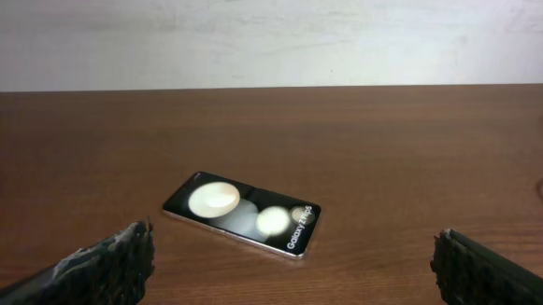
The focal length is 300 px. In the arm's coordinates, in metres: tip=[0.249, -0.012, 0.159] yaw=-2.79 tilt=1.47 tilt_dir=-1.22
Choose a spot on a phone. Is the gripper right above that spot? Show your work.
Phone: pixel (248, 215)
Going straight down, the gripper lands: below the image
Offset right in the image ≈ -0.052 m
Offset up in the image ≈ 0.165 m
Image right, in the arm's axes = (cos(yaw), sin(yaw)) = (cos(-2.79), sin(-2.79)) = (-0.939, -0.344)
Image up, in the arm's axes = (-sin(yaw), cos(yaw)) = (0.344, -0.939)
Move = offset right × image right + offset up × image up = -0.052 × (-0.939, -0.344) + 0.165 × (0.344, -0.939) = (0.106, -0.137) m
New position = tip + move = (0.249, -0.012) + (0.106, -0.137) = (0.355, -0.149) m
Length of the move = √(0.106² + (-0.137)²) = 0.173 m
Lined up (within 0.02 m)? 0.173 ≥ 0.02, so no
